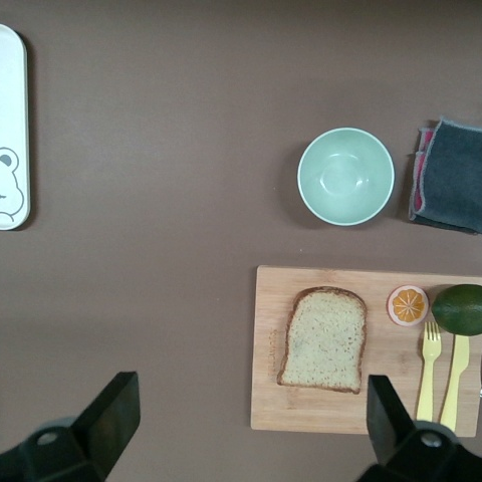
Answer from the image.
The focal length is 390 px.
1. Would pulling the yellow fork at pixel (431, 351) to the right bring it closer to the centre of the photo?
no
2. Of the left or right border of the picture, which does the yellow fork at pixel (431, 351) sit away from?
left
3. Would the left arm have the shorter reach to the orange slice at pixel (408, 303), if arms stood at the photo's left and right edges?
no
